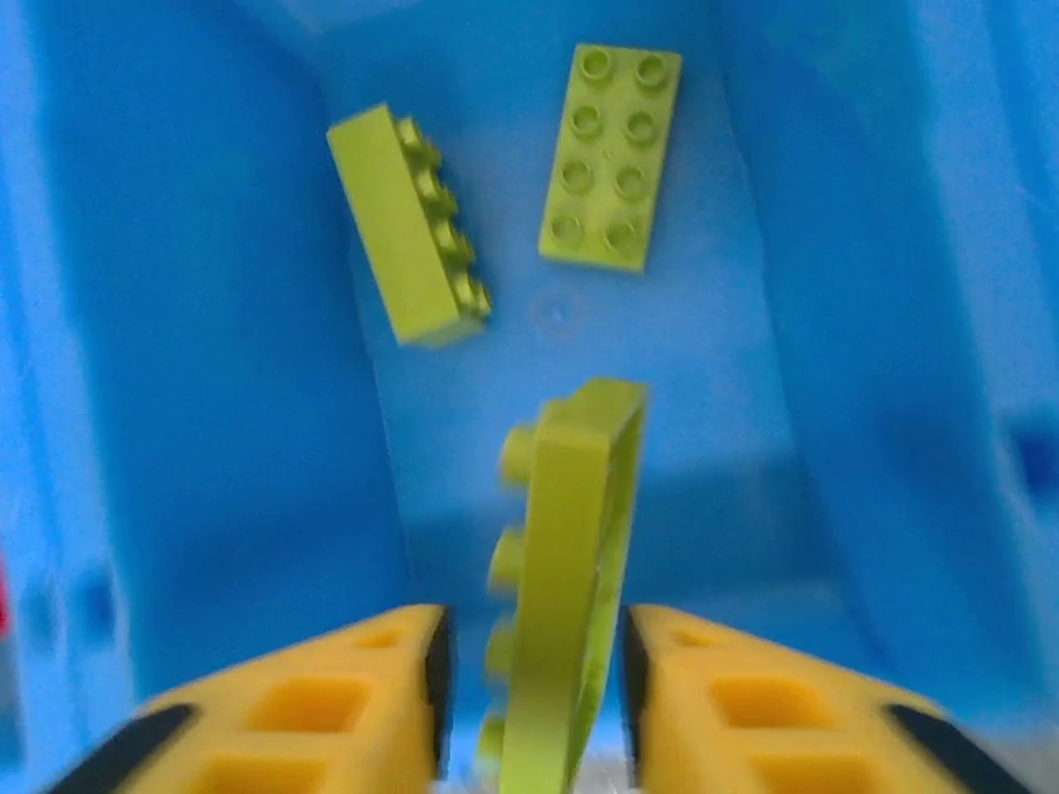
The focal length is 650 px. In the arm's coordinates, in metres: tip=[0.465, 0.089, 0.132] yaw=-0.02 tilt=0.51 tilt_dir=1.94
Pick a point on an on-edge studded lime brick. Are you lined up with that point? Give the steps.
On-edge studded lime brick: at (570, 563)
Spot straight below the gripper: (538, 634)
Offset right in the picture ≈ 0.008 m
Offset up in the picture ≈ 0.015 m
Picture right, in the arm's axes = (cos(yaw), sin(yaw)) = (cos(-0.02), sin(-0.02)) = (1.000, -0.020)
Picture up, in the arm's axes = (-sin(yaw), cos(yaw)) = (0.020, 1.000)
Move = offset right × picture right + offset up × picture up = 0.008 × (1.000, -0.020) + 0.015 × (0.020, 1.000) = (0.008, 0.015) m
Goal = tip + move = (0.465, 0.089) + (0.008, 0.015) = (0.473, 0.104) m
Distance to move = √(0.008² + 0.015²) = 0.017 m
Lined up (within 0.02 m)? 0.017 < 0.02, so yes
